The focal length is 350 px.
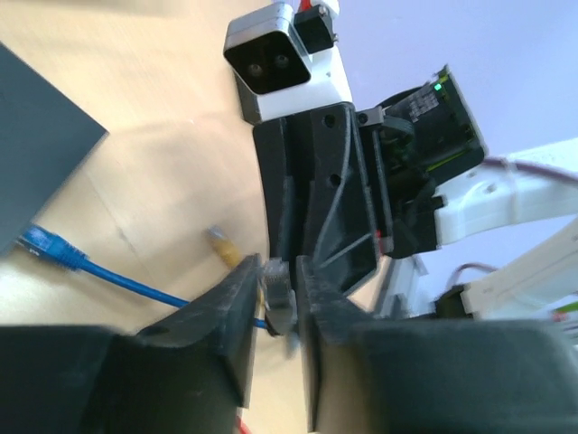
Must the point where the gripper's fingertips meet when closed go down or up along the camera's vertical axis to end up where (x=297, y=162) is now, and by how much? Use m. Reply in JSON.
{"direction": "up", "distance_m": 0.052}

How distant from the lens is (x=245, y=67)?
0.683 ft

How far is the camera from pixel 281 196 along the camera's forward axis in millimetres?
201

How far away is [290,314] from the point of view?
168mm

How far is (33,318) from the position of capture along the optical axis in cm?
18.4

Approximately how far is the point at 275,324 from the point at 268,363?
0.162 m

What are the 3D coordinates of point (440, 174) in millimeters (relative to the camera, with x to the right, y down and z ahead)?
(118, -37, 280)

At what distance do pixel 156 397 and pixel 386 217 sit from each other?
0.198 meters

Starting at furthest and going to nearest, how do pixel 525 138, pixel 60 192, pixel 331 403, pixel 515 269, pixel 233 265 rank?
pixel 525 138
pixel 515 269
pixel 233 265
pixel 60 192
pixel 331 403

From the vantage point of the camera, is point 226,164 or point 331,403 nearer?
point 331,403

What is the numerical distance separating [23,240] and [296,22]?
185mm

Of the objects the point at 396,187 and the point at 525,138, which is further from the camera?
the point at 525,138

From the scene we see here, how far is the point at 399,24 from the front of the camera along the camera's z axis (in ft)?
2.222

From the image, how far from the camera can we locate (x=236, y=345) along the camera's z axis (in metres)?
0.087

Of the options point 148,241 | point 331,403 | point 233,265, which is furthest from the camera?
point 233,265

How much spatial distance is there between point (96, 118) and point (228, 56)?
0.127 metres

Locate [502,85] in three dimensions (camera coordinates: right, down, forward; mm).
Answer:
(392, -254, 649)

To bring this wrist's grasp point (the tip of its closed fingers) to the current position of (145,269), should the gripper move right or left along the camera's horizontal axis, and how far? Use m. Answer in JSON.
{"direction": "left", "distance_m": 0.097}

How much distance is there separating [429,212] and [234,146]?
0.221 meters

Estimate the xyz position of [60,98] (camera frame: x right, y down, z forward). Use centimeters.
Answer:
(-14.3, -7.7, 21.7)

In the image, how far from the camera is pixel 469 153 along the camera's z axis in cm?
26.1

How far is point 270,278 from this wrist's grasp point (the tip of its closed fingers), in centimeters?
1.7

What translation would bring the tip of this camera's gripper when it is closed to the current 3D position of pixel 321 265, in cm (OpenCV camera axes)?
(2.1, 0.6, 3.3)

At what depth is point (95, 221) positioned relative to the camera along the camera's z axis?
0.761ft

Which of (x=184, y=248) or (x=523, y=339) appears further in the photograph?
(x=184, y=248)

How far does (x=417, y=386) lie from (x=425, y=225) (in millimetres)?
296

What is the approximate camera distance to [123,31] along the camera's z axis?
1.055ft
